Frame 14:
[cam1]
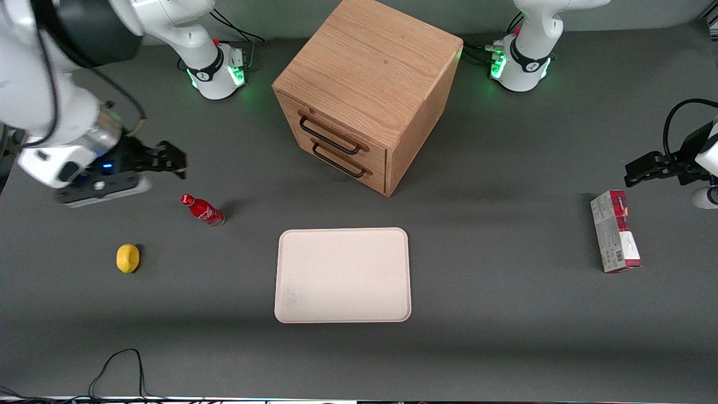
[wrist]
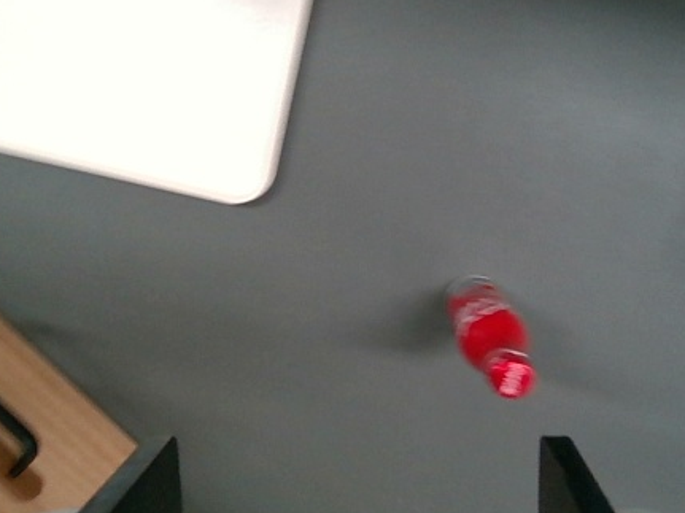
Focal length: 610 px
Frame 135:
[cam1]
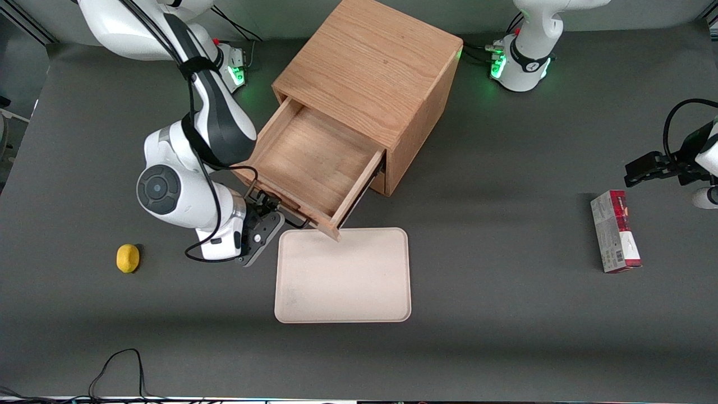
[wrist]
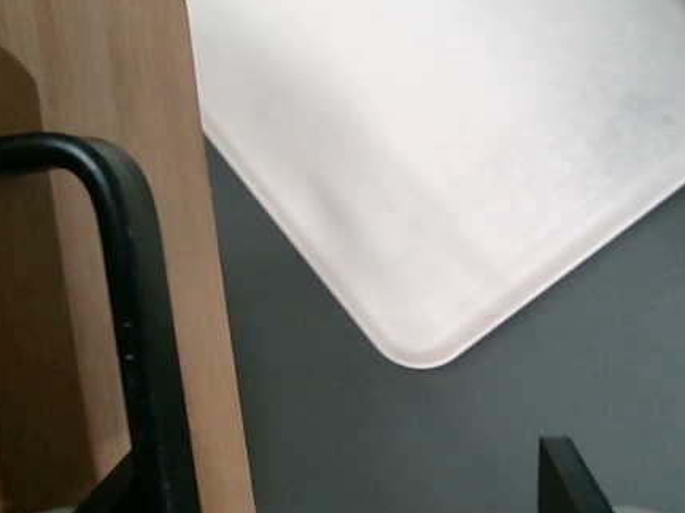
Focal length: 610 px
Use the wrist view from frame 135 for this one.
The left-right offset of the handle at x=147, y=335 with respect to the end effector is 0.037 m left.
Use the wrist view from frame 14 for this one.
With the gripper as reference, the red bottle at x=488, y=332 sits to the right.
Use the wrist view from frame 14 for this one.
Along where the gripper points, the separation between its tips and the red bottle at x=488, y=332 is 0.290 m.
